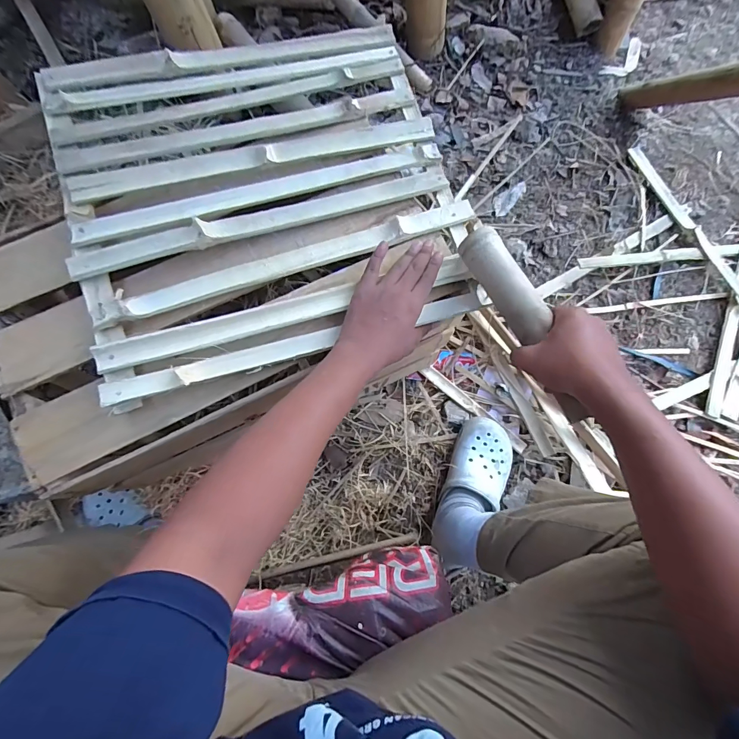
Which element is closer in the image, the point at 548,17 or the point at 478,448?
the point at 478,448

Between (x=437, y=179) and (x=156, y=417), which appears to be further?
(x=437, y=179)

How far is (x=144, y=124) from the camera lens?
52.9cm

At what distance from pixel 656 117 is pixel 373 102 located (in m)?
0.857

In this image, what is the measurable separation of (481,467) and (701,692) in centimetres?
45.3

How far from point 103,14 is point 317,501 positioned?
149.5 cm

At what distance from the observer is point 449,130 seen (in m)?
0.978

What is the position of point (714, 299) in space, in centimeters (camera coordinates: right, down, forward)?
(76.4, -15.5, 84.9)

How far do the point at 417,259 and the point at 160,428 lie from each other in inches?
15.03

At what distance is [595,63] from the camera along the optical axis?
3.288 ft

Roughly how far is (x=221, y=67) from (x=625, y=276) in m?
0.877

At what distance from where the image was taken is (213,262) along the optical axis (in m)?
0.524

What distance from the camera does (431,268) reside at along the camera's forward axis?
1.577ft

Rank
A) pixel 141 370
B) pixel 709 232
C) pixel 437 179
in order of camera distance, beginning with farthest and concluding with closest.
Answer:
pixel 709 232 → pixel 437 179 → pixel 141 370

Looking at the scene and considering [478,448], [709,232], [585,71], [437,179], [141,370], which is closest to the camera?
[141,370]

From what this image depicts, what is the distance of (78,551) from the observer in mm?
525

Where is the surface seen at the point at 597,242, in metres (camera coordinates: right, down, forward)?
(0.526, -0.293, 0.884)

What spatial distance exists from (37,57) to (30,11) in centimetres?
10.9

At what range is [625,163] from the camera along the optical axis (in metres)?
0.924

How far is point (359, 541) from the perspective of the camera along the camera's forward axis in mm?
757

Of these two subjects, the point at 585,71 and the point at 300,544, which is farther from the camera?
the point at 585,71

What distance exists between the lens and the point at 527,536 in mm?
514

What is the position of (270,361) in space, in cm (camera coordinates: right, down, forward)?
(-11.9, -1.0, 46.0)
